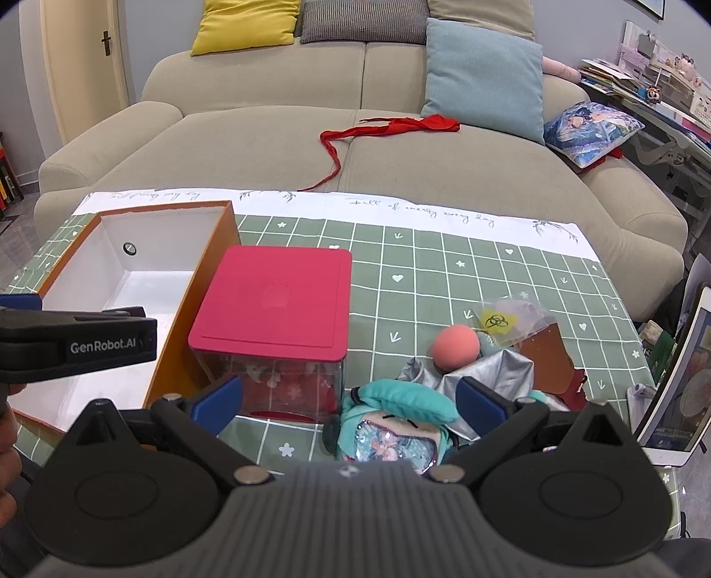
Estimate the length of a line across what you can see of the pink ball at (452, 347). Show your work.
Real span ≈ 5.2 cm
Edge pixels: (431, 357), (478, 337)
Span in the image = √((478 − 431)² + (357 − 337)²) = 51 px
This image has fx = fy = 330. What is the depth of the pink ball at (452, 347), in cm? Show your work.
Distance = focal length × real span ÷ span in the image = 330 × 5.2 ÷ 51 = 33.6 cm
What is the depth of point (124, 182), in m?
0.652
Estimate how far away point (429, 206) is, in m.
0.575
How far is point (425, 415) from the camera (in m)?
0.245
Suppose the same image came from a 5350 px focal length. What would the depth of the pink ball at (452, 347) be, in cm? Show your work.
Distance = focal length × real span ÷ span in the image = 5350 × 5.2 ÷ 51 = 545.5 cm
